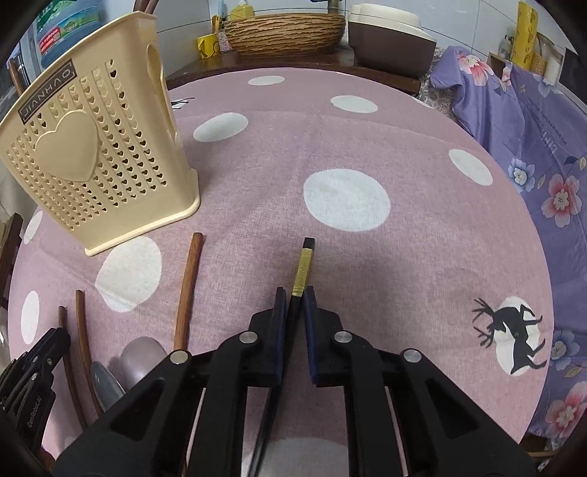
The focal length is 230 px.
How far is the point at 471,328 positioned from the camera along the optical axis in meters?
0.109

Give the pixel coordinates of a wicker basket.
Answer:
(284, 33)

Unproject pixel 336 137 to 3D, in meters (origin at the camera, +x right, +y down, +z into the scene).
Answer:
(0.046, -0.108, 0.224)

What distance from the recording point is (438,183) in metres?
0.185

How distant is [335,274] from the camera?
0.453 ft

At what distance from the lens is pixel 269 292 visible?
132mm

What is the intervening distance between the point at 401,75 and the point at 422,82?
0.064 metres

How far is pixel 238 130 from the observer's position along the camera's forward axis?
0.784 ft

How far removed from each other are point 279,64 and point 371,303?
0.584 metres

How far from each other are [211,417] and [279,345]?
0.132ft

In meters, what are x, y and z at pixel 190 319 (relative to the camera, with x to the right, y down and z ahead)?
(-0.064, 0.051, 0.122)

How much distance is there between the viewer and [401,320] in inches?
4.67

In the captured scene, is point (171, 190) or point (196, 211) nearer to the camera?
point (171, 190)

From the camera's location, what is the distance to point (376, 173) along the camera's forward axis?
0.191 metres

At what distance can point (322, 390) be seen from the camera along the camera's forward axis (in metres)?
0.100

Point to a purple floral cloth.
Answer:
(542, 146)

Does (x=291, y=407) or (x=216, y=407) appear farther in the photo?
(x=291, y=407)

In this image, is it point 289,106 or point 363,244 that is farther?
point 289,106

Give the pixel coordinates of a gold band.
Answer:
(304, 269)

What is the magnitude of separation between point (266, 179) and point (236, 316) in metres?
0.116
